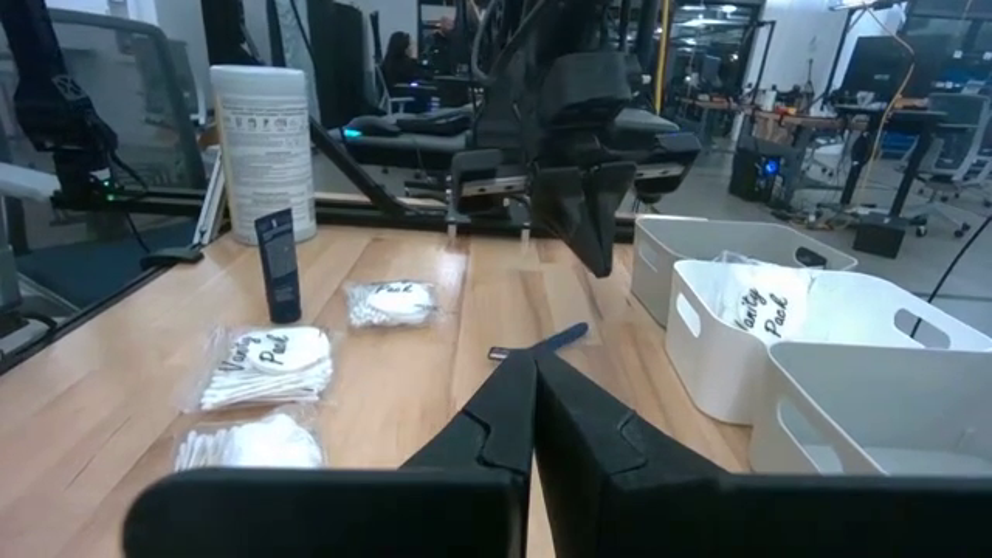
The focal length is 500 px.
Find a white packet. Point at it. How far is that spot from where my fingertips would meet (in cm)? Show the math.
Where the fingertips would meet: pixel (540, 367), depth ≈ 10.9 cm
White packet: pixel (391, 303), depth ≈ 47.0 cm
Forward = object depth − fingertip depth = 47.0 − 10.9 = 36.1 cm
Right of the fingertips ≈ -10.5 cm
Down from the fingertips ≈ 0.1 cm
Distance = √(forward² + right² + down²) = √(36.1² + (-10.5)² + 0.1²) = 37.6 cm
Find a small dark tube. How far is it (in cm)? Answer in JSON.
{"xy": [273, 225], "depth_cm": 43.2}
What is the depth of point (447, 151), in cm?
109.3
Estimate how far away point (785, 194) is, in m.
4.48
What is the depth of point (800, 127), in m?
4.33
